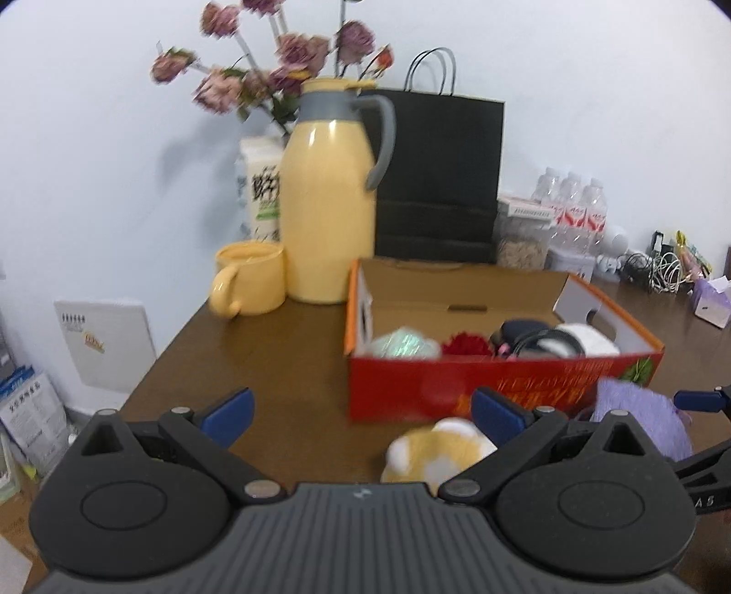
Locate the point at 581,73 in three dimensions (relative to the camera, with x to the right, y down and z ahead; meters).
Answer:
(0.495, -0.526, 0.520)

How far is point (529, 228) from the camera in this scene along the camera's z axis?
55.3cm

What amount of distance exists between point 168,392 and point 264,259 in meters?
0.207

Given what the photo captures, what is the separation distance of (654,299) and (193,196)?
107.3cm

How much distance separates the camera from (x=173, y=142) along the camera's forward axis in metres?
0.610

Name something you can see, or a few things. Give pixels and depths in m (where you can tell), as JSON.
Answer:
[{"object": "yellow-and-white plush toy", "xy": [439, 450], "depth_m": 0.180}, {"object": "yellow thermos jug", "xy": [329, 201], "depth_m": 0.423}, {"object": "purple knitted cloth", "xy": [649, 408]}, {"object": "open red cardboard box", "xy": [498, 382]}]

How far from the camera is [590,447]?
2.65 inches

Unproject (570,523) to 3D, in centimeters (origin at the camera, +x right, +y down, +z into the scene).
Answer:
(3.7, 3.9, 4.3)

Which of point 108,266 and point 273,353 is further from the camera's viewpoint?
point 108,266

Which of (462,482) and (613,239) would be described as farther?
(613,239)

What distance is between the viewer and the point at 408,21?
50.5 centimetres

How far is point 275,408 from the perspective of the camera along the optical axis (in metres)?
0.288

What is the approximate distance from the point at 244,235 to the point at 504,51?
25.34 inches

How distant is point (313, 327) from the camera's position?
41.9 cm

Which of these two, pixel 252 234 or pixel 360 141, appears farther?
pixel 252 234

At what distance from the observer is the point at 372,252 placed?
0.493 m

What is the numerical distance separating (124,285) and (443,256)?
0.804 metres

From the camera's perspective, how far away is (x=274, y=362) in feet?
1.149
